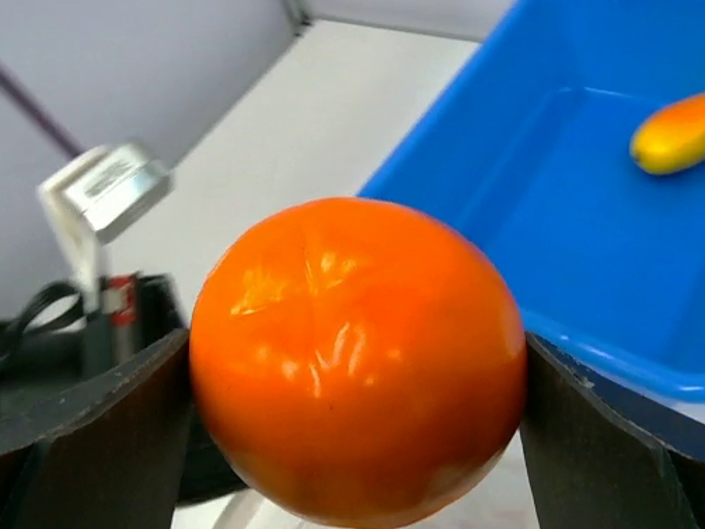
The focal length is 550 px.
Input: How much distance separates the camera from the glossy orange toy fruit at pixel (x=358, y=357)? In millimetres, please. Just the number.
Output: 102
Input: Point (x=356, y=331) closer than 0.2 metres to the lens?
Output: Yes.
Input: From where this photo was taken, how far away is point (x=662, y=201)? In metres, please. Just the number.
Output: 0.515
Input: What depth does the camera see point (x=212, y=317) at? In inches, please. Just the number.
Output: 4.6
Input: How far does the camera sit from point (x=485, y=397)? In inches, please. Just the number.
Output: 4.3
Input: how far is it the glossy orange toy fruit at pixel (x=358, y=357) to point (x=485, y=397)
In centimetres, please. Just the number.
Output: 2.8
